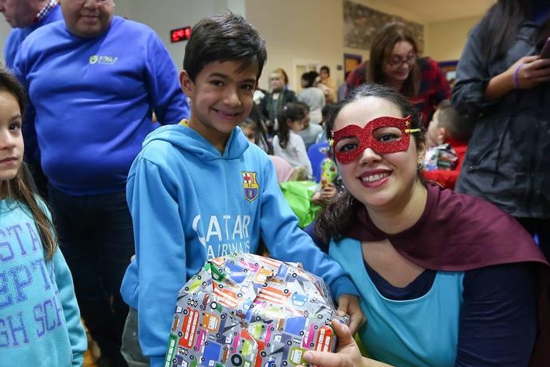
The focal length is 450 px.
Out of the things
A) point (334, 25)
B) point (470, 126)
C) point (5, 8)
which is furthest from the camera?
point (334, 25)

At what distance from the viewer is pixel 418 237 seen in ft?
3.88

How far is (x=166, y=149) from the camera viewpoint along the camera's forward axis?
1197mm

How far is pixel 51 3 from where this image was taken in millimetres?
2361

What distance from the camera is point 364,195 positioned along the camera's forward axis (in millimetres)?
1172

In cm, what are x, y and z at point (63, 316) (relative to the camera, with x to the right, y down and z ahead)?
(-61, 38, 121)

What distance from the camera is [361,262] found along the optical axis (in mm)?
1246

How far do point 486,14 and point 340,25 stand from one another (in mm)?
9961

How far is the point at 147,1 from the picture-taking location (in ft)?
32.2

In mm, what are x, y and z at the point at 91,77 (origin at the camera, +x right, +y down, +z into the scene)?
(-813, -469, 1906)

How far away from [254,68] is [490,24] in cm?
125

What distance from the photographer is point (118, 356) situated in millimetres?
2347

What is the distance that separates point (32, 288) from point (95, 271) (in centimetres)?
121

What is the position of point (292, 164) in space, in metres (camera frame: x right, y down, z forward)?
(0.13, -0.17, 4.35)

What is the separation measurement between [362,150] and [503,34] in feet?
3.93

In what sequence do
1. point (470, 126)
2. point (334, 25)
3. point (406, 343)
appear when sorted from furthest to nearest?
point (334, 25)
point (470, 126)
point (406, 343)

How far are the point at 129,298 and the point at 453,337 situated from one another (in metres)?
0.83

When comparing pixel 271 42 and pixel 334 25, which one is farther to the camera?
pixel 334 25

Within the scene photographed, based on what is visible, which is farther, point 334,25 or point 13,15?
point 334,25

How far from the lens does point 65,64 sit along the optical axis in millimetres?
1927

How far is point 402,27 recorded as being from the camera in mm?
2476

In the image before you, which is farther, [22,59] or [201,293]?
[22,59]

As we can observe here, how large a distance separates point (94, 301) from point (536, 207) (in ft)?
6.59
